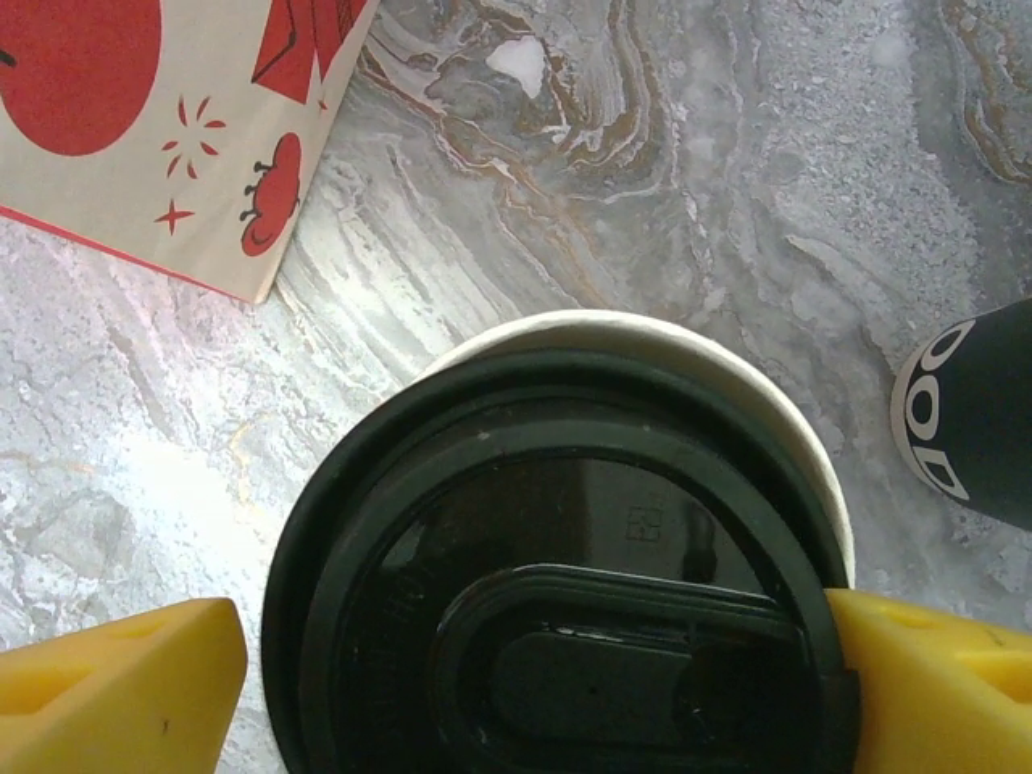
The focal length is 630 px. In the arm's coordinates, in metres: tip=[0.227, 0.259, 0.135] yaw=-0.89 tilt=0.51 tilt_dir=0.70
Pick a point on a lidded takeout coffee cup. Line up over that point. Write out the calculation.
Lidded takeout coffee cup: at (549, 534)
Spot straight below the gripper: (525, 626)
Gap right in the image ≈ 0.003 m
Gap up in the image ≈ 0.015 m
Image right, in the arm's axes = (cos(yaw), sin(yaw)) = (cos(-0.89), sin(-0.89)) = (0.629, -0.777)
Image up, in the arm's axes = (-sin(yaw), cos(yaw)) = (0.777, 0.629)
Move = gap right × image right + gap up × image up = 0.003 × (0.629, -0.777) + 0.015 × (0.777, 0.629) = (0.014, 0.007) m
Goal = tip + move = (0.227, 0.259) + (0.014, 0.007) = (0.241, 0.266) m
Length of the move = √(0.014² + 0.007²) = 0.016 m
Lined up already (within 0.02 m)? 0.016 < 0.02, so yes
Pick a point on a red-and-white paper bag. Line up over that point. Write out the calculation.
Red-and-white paper bag: at (145, 115)
Spot straight below the gripper: (525, 626)
Gap right in the image ≈ -0.075 m
Gap up in the image ≈ 0.094 m
Image right, in the arm's axes = (cos(yaw), sin(yaw)) = (cos(-0.89), sin(-0.89)) = (0.629, -0.777)
Image up, in the arm's axes = (-sin(yaw), cos(yaw)) = (0.777, 0.629)
Move = gap right × image right + gap up × image up = -0.075 × (0.629, -0.777) + 0.094 × (0.777, 0.629) = (0.026, 0.117) m
Goal = tip + move = (0.227, 0.259) + (0.026, 0.117) = (0.253, 0.376) m
Length of the move = √(0.026² + 0.117²) = 0.120 m
Lined up already (within 0.02 m)? 0.120 ≥ 0.02, so no
